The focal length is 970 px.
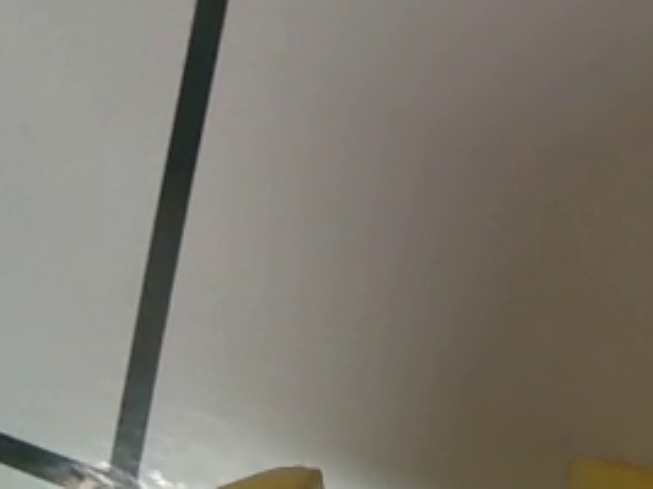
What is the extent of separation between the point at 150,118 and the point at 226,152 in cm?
1.0

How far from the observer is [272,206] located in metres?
0.11

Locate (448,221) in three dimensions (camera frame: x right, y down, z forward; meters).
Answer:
(0.013, -0.003, 0.104)

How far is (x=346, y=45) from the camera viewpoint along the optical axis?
0.343ft

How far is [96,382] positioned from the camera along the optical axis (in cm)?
12.3

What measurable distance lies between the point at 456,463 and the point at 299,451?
19 millimetres

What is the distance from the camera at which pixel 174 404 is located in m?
0.12

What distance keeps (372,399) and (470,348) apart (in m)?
0.01

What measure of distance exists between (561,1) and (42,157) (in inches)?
2.54

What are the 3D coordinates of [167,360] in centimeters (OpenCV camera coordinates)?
(-1.9, 1.4, 11.9)

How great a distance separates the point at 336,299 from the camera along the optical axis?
0.11m

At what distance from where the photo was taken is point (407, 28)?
0.10 meters

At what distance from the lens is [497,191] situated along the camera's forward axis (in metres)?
0.10

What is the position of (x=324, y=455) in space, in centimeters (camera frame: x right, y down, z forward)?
(0.0, 2.4, 11.4)

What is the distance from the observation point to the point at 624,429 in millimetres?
102

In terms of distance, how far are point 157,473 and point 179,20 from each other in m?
0.05

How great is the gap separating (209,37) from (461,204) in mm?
34

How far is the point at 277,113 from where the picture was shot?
10.9cm
